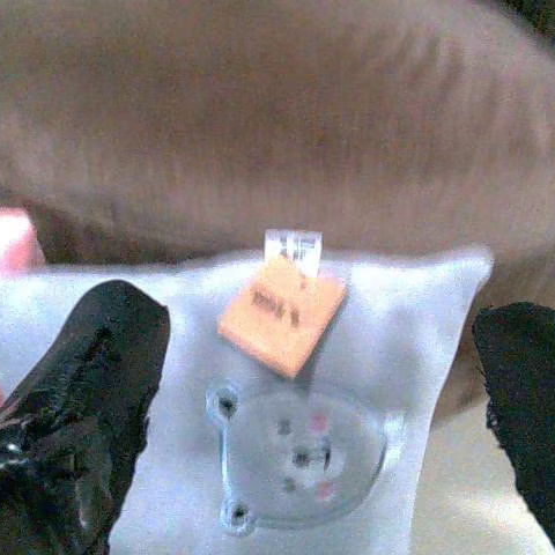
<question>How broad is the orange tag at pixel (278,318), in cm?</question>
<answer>4cm, roughly.</answer>
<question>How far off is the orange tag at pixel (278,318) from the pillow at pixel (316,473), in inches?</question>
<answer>approx 3in</answer>
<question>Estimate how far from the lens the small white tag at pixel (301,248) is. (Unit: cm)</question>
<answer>It's roughly 23cm from the lens.</answer>
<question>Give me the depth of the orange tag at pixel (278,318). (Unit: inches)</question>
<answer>It's 8in away.</answer>
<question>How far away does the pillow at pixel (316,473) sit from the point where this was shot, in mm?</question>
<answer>That's 213mm.</answer>
